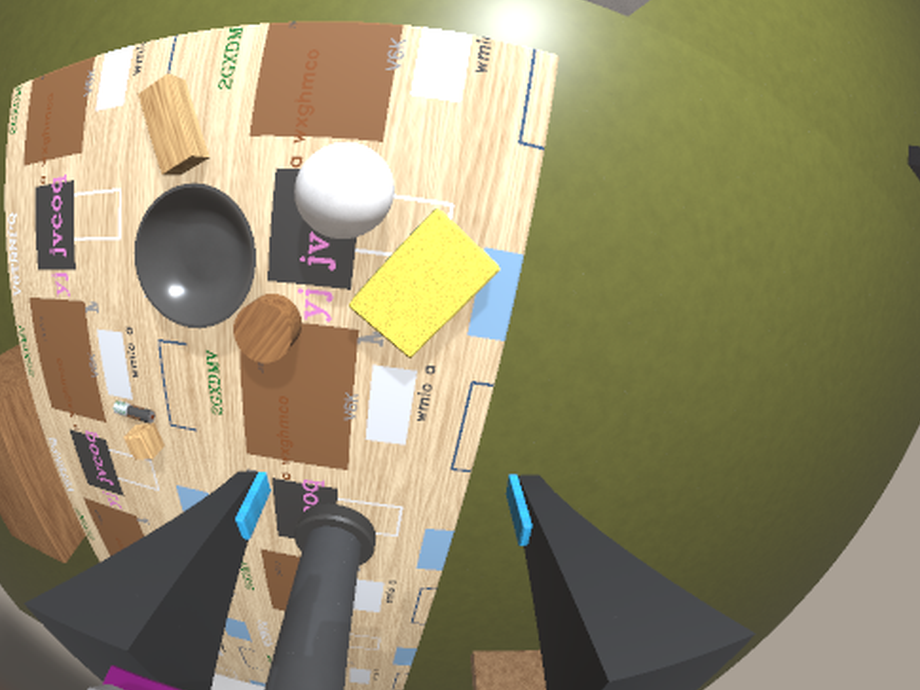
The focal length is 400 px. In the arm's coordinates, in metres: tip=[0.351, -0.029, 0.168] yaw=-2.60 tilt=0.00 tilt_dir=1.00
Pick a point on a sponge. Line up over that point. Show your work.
Sponge: pixel (423, 283)
Spot straight below the gripper: (407, 304)
Gap right in the image: about 0.012 m
Gap up in the image: about 0.015 m
Image right, in the arm's axes = (cos(yaw), sin(yaw)) = (cos(-2.60), sin(-2.60)) = (-0.857, -0.516)
Image up, in the arm's axes = (-sin(yaw), cos(yaw)) = (0.516, -0.857)
Move = gap right * image right + gap up * image up = 0.012 * (-0.857, -0.516) + 0.015 * (0.516, -0.857) = (-0.003, -0.019) m
New position = tip + move = (0.351, -0.029) + (-0.003, -0.019) = (0.348, -0.048) m
Length of the move = sqrt((-0.003)^2 + (-0.019)^2) = 0.019 m
Lined up to begin with (within 0.02 m)? 0.019 < 0.02, so yes
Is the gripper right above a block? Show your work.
Block: pixel (173, 126)
Spot straight below the gripper: (407, 304)
Gap right in the image: about -0.175 m
Gap up in the image: about 0.151 m
Image right, in the arm's axes = (cos(yaw), sin(yaw)) = (cos(-2.60), sin(-2.60)) = (-0.857, -0.516)
Image up, in the arm's axes = (-sin(yaw), cos(yaw)) = (0.516, -0.857)
Move = gap right * image right + gap up * image up = -0.175 * (-0.857, -0.516) + 0.151 * (0.516, -0.857) = (0.228, -0.039) m
New position = tip + move = (0.351, -0.029) + (0.228, -0.039) = (0.579, -0.068) m
Length of the move = sqrt(0.228^2 + (-0.039)^2) = 0.231 m
Lined up (within 0.02 m)? 0.231 >= 0.02, so no
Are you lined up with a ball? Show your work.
Ball: pixel (344, 190)
Spot straight below the gripper: (407, 304)
Gap right in the image: about -0.035 m
Gap up in the image: about 0.081 m
Image right, in the arm's axes = (cos(yaw), sin(yaw)) = (cos(-2.60), sin(-2.60)) = (-0.857, -0.516)
Image up, in the arm's axes = (-sin(yaw), cos(yaw)) = (0.516, -0.857)
Move = gap right * image right + gap up * image up = -0.035 * (-0.857, -0.516) + 0.081 * (0.516, -0.857) = (0.072, -0.051) m
New position = tip + move = (0.351, -0.029) + (0.072, -0.051) = (0.423, -0.080) m
Length of the move = sqrt(0.072^2 + (-0.051)^2) = 0.088 m
Lined up (within 0.02 m)? 0.088 >= 0.02, so no
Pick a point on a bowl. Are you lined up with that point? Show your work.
Bowl: pixel (196, 254)
Spot straight below the gripper: (407, 304)
Gap right in the image: about -0.177 m
Gap up in the image: about 0.043 m
Image right, in the arm's axes = (cos(yaw), sin(yaw)) = (cos(-2.60), sin(-2.60)) = (-0.857, -0.516)
Image up, in the arm's axes = (-sin(yaw), cos(yaw)) = (0.516, -0.857)
Move = gap right * image right + gap up * image up = -0.177 * (-0.857, -0.516) + 0.043 * (0.516, -0.857) = (0.174, 0.054) m
New position = tip + move = (0.351, -0.029) + (0.174, 0.054) = (0.525, 0.025) m
Length of the move = sqrt(0.174^2 + 0.054^2) = 0.182 m
Lined up (within 0.02 m)? 0.182 >= 0.02, so no
